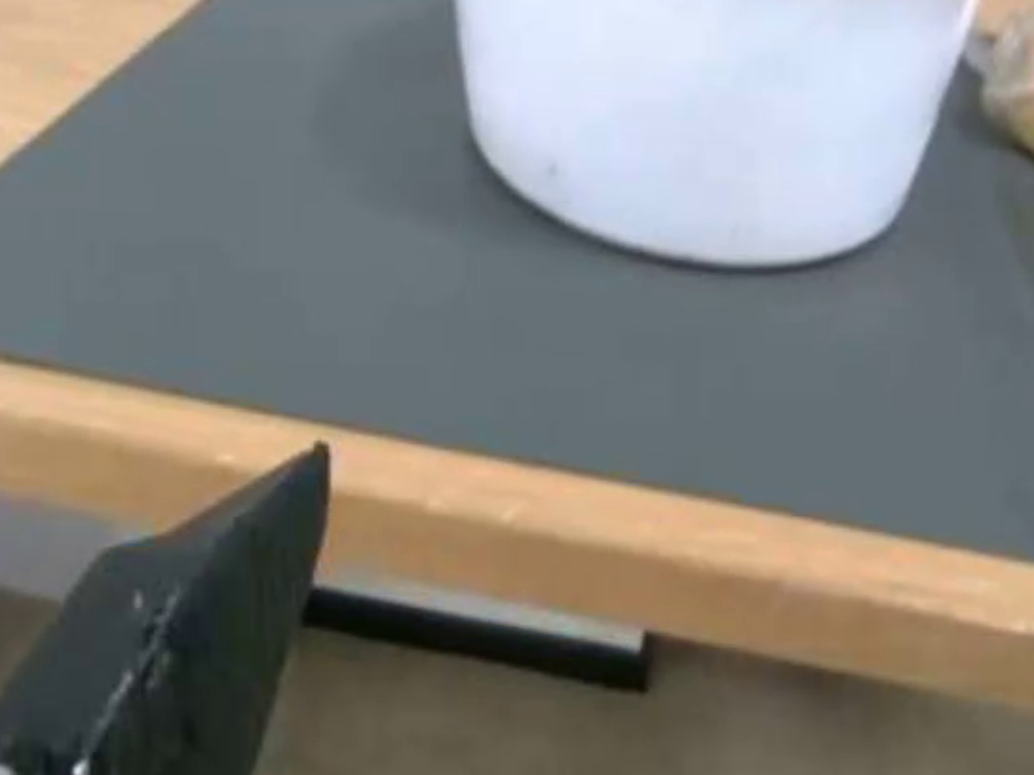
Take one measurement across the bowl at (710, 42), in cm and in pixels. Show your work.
Real span ≈ 18.3 cm
Endpoints: (459, 42), (964, 42)
Span in the image = 964 - 459 = 505 px
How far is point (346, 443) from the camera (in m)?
0.273
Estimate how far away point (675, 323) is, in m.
0.328
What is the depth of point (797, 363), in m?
0.321
